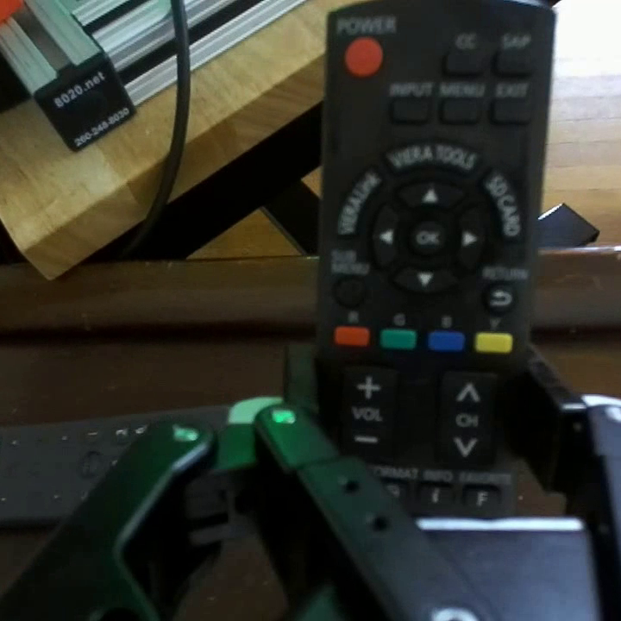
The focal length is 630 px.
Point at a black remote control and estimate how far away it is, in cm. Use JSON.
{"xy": [438, 63], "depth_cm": 13.5}
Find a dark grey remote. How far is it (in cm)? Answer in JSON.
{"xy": [4, 477], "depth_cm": 28.5}
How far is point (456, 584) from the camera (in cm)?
7.4
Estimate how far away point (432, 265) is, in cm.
14.0
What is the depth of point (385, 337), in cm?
14.3
